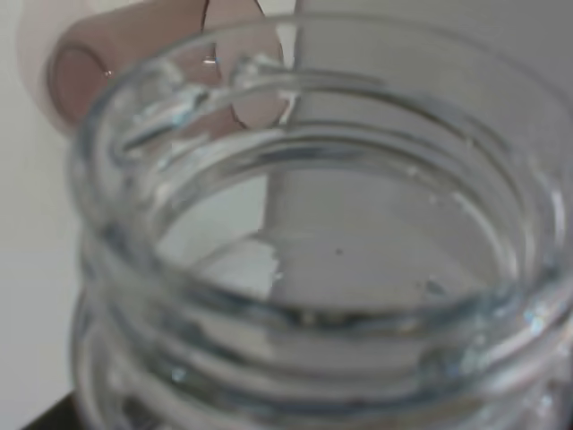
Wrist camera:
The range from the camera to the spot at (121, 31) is 27.3cm.
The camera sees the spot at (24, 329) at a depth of 28.1cm.
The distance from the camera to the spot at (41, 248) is 29.1cm.
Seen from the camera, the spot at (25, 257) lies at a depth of 28.3cm.
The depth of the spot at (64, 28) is 28.2cm.
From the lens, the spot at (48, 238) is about 29.5cm away.
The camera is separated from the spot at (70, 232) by 30.4cm.
